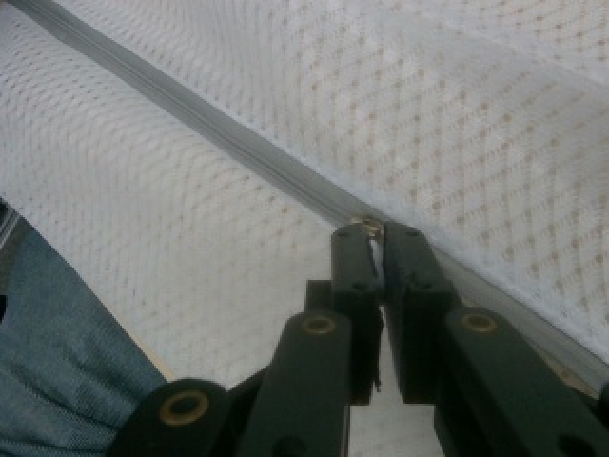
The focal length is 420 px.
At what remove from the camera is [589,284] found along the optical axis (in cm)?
9.8

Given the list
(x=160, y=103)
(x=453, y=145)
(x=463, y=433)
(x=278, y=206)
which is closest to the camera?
(x=463, y=433)

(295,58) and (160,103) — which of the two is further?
(160,103)

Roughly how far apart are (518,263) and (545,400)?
0.224ft

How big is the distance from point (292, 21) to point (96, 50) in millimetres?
119

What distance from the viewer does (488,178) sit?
0.120 meters

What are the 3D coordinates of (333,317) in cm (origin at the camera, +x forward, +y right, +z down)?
(7.2, 0.5, 1.5)

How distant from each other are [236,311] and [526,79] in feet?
0.439

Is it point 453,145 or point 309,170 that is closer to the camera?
point 453,145

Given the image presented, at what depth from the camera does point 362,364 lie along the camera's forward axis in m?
0.078

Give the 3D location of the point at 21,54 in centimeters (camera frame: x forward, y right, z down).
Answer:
(24.2, -15.7, -9.7)

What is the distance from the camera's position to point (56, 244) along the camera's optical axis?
0.206m

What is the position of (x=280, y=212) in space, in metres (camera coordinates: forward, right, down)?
(0.164, -0.009, -0.006)

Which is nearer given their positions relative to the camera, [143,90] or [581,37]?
[581,37]

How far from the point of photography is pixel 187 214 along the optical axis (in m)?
0.179

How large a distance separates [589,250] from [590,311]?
1.5 centimetres

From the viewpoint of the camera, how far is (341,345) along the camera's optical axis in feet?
0.211

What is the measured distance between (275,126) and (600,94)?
0.117 meters

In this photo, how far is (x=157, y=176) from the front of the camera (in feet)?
0.617

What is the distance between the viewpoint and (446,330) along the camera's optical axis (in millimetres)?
66

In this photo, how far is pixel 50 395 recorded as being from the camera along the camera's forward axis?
0.256 meters

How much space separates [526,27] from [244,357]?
0.157m

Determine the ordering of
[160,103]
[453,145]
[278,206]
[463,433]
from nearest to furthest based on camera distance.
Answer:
[463,433] < [453,145] < [278,206] < [160,103]
